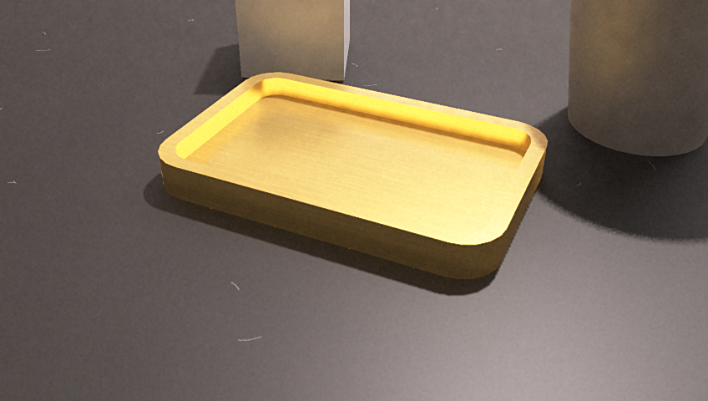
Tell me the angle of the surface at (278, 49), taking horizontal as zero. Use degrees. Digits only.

90

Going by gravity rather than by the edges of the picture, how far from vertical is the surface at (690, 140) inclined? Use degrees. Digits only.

8

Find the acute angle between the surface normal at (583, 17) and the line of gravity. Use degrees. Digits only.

82

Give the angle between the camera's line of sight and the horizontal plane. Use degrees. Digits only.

34

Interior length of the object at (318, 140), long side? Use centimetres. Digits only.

11.9

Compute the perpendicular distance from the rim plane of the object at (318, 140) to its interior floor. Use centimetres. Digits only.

0.8

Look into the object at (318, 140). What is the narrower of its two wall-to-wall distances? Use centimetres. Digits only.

7.4

